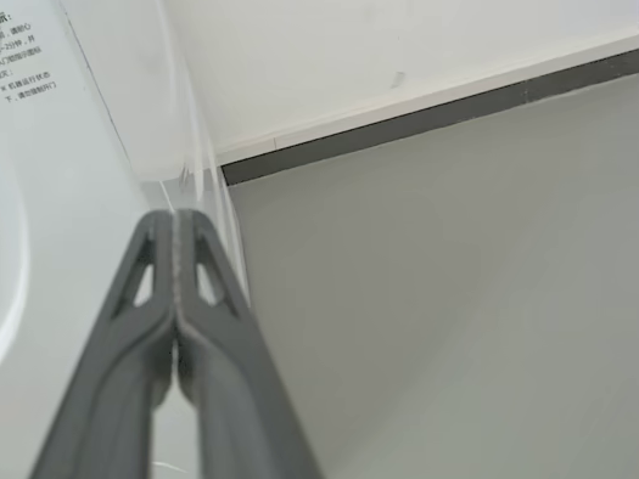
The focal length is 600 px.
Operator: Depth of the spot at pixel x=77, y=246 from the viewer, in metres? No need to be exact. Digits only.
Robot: 0.36
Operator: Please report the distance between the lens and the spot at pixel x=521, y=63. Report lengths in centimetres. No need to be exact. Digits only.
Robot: 101
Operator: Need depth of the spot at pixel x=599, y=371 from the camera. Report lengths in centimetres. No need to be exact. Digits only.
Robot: 68
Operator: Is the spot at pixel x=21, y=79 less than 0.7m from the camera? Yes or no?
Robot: yes
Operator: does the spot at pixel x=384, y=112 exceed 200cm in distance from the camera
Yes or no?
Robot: no
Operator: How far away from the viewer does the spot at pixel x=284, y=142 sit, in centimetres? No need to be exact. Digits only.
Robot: 103
